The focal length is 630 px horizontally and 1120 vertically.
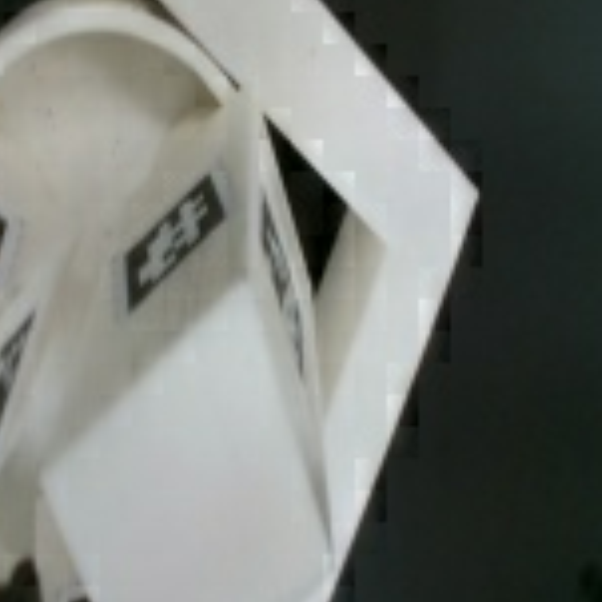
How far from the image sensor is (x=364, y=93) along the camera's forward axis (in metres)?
0.161

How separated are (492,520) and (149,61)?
0.155 metres

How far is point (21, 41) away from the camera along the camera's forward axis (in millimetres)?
135

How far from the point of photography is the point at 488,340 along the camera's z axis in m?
0.222

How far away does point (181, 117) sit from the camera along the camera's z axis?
164 mm

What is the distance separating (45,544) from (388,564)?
4.80 inches

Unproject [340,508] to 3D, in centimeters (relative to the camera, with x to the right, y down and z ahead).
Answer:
(1.1, 3.3, 17.9)

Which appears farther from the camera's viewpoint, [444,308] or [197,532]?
[444,308]

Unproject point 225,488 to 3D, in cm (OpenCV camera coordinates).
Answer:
(-1.2, 1.7, 9.9)

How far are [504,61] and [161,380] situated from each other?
148 millimetres

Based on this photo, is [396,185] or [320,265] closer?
[396,185]

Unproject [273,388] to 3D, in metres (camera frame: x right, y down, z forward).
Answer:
(-0.004, 0.008, 0.098)

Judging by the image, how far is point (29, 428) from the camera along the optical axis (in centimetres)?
17.6

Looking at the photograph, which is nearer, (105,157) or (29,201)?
(29,201)

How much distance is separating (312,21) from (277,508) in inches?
3.04

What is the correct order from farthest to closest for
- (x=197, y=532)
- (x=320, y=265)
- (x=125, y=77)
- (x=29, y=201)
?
(x=320, y=265) > (x=125, y=77) > (x=29, y=201) > (x=197, y=532)

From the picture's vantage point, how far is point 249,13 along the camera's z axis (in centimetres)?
14.9

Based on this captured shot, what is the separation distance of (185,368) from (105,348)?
0.020 metres

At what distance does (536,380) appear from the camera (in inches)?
9.09

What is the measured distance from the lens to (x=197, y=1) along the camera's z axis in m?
0.145

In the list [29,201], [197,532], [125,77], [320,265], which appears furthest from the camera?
[320,265]

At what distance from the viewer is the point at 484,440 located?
229 mm
